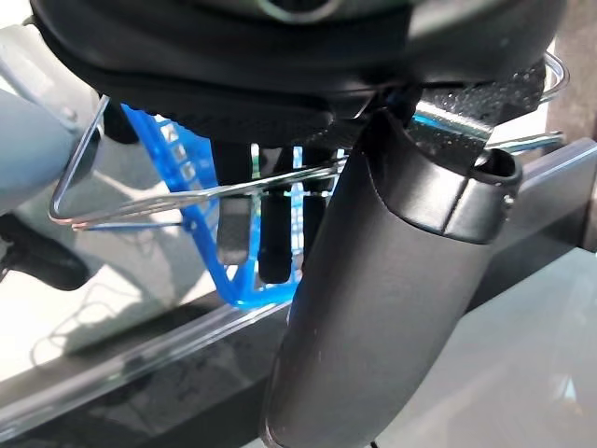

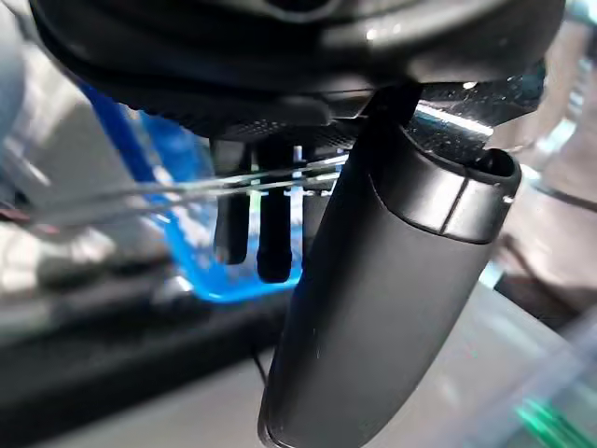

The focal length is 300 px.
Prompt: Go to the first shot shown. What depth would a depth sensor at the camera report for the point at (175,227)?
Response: The camera is 54.2 cm from the point at (175,227).

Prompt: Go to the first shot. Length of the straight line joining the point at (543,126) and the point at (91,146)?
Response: Around 101.9 cm, point to point.

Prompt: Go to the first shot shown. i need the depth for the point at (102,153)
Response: It's about 47.2 cm away.

